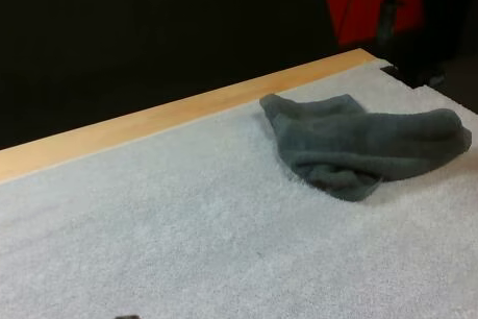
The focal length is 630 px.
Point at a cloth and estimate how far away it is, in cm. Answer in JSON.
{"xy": [344, 148], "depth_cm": 65.7}
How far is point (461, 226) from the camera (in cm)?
59.6
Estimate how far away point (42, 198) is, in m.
0.61
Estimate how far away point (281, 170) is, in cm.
66.4
